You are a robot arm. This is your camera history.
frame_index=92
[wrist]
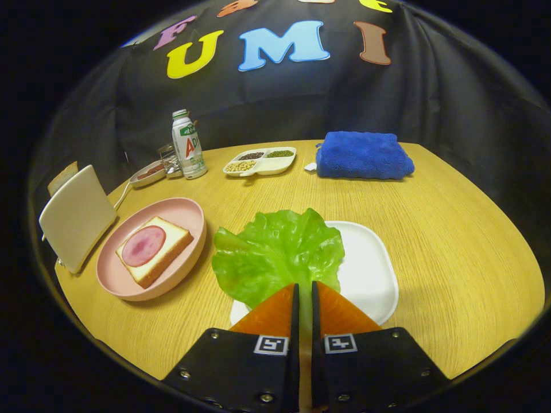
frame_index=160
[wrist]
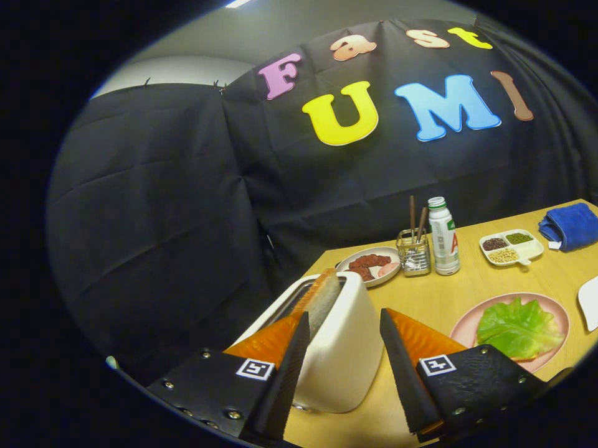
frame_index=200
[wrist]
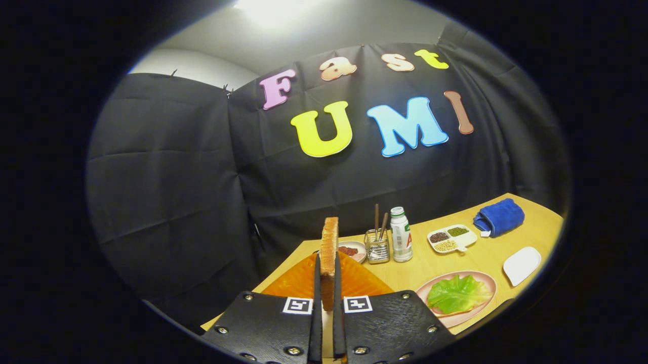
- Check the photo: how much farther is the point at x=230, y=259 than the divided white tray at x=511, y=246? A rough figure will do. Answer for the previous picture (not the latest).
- Roughly 0.58 meters.
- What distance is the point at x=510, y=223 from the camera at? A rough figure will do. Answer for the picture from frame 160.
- Somewhere near 0.39 meters.
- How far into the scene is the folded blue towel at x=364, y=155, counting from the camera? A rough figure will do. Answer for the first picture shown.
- Its depth is about 0.31 meters.
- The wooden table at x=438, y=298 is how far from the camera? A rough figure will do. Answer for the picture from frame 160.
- It's about 0.32 meters away.
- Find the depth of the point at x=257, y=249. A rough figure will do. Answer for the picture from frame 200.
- Maybe 0.91 meters.
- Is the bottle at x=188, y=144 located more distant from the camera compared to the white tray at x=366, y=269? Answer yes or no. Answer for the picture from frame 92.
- yes
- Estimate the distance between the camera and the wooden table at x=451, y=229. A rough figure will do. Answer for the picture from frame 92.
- About 0.17 meters.
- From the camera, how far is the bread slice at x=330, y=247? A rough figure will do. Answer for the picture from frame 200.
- Somewhere near 0.15 meters.
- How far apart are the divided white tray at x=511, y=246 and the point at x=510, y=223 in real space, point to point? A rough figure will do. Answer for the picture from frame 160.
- 0.20 meters or so.
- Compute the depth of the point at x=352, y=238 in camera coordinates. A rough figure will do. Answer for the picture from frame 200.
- Depth: 0.72 meters.
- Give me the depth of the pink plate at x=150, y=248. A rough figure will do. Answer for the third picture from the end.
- 0.20 meters from the camera.
